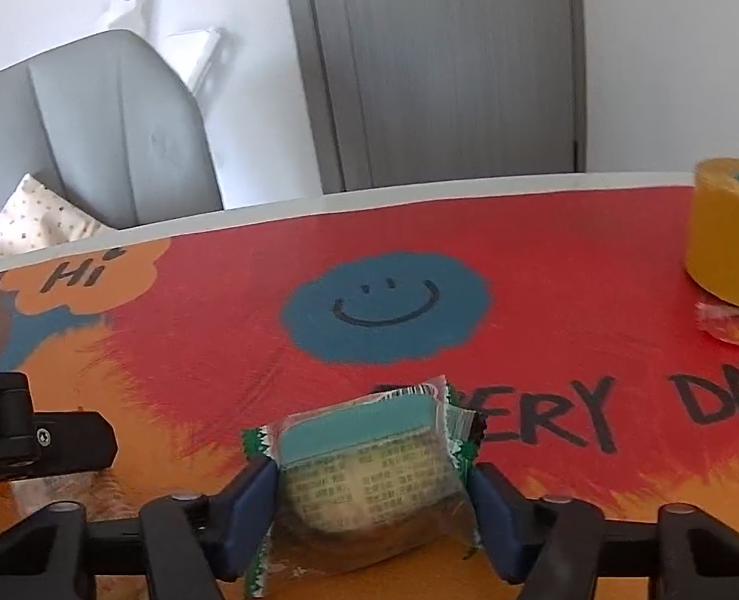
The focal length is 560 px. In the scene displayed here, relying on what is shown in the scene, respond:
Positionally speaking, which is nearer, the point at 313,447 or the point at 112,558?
the point at 112,558

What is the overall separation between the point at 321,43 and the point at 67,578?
1743 mm

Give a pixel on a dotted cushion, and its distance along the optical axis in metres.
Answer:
[32, 220], 0.714 metres

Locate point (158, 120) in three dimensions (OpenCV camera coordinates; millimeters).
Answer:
(-311, -268, 769)

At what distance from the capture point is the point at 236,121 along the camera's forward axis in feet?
5.693

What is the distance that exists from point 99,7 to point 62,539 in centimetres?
192.8

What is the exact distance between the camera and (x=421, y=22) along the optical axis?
1.554 metres

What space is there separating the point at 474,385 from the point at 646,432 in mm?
66

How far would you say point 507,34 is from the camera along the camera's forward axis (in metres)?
1.559

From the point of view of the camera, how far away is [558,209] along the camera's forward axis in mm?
319

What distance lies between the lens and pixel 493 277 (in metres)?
0.266

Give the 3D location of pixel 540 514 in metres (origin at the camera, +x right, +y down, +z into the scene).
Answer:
(0.031, 0.038, 0.094)

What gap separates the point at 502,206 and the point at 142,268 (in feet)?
0.734

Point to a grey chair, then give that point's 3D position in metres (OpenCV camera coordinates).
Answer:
(67, 141), at (-0.467, -0.254, 0.769)

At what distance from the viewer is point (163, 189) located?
80.4cm

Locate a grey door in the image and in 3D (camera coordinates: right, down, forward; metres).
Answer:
(430, 10), at (0.179, -0.868, 1.533)

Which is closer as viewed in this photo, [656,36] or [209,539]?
[209,539]

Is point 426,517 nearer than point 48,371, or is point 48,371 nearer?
point 426,517

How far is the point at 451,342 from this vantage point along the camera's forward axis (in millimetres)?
228

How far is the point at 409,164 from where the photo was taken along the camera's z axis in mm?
1808
